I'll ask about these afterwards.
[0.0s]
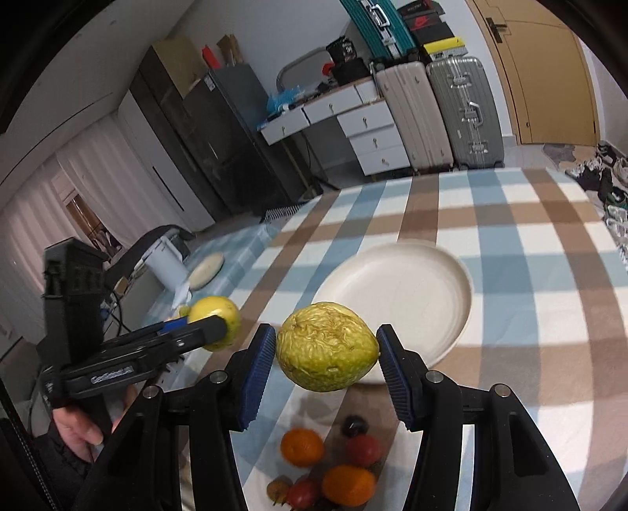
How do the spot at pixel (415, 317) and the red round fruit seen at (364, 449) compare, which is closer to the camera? The red round fruit seen at (364, 449), by the look of it.
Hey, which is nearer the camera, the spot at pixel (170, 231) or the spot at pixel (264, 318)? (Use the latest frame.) The spot at pixel (264, 318) is nearer.
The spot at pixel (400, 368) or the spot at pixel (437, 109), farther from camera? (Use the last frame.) The spot at pixel (437, 109), I'd say.
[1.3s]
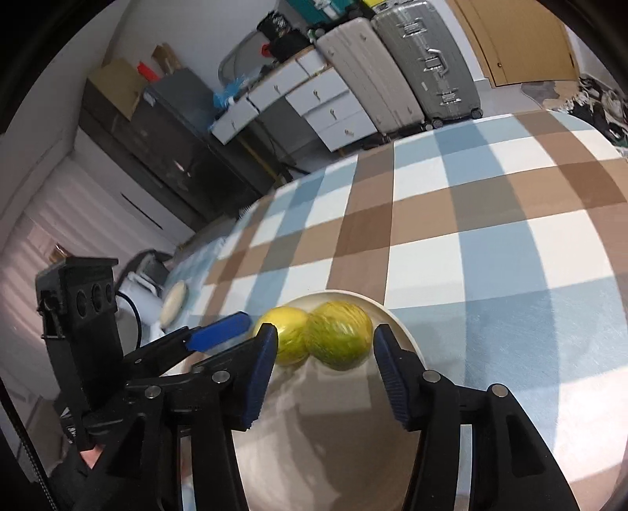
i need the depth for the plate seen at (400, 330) 141 millimetres from the camera.
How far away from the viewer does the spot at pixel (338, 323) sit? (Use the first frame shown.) About 112 millimetres from the camera.
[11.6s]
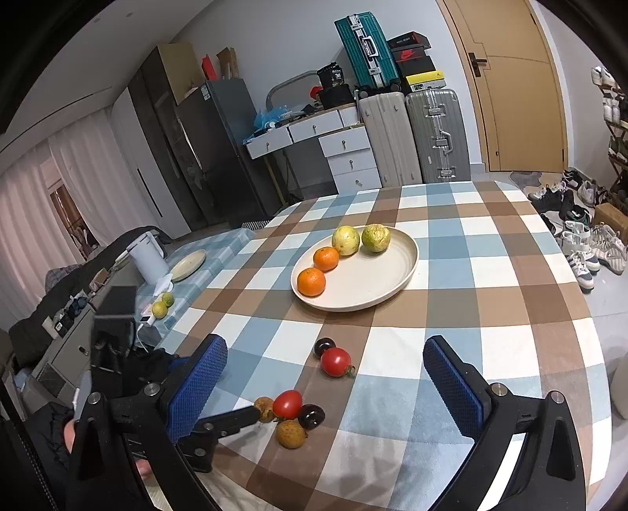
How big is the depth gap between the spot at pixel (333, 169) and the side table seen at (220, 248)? 829 millimetres.
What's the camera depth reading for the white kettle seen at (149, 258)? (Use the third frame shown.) 938 millimetres or so.
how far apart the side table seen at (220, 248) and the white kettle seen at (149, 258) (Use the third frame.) Just about 384 millimetres.
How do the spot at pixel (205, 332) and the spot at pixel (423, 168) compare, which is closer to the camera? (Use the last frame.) Closer: the spot at pixel (205, 332)
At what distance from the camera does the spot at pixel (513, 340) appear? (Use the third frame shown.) That's 196 millimetres.
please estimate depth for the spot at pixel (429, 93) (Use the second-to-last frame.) Depth: 975 millimetres.
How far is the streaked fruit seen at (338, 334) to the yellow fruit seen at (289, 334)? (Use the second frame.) Estimated: 47 millimetres.
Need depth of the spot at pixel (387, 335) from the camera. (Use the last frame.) Approximately 269 millimetres.
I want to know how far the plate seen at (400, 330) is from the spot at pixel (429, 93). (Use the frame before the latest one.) 1430 millimetres or so.
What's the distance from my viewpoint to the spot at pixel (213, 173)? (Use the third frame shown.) The spot at pixel (213, 173) sits about 2126 millimetres away.
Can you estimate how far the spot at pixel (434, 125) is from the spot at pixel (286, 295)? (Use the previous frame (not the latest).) About 1411 millimetres.
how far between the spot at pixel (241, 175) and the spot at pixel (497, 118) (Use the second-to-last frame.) I get 1974 millimetres.
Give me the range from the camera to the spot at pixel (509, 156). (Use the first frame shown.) About 1320 millimetres from the camera.
